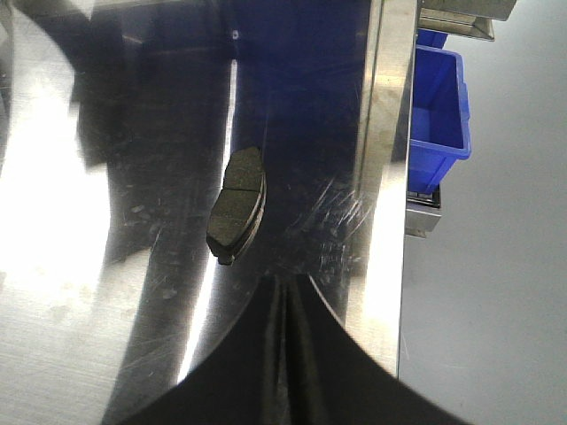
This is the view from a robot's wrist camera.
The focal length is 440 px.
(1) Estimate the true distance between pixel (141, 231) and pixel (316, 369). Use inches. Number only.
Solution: 11.7
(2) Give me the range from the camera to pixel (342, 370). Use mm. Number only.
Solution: 73
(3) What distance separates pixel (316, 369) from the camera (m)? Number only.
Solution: 0.073
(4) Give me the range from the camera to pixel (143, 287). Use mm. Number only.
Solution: 319
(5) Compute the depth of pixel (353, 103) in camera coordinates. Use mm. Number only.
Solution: 421
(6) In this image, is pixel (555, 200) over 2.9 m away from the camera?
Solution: no
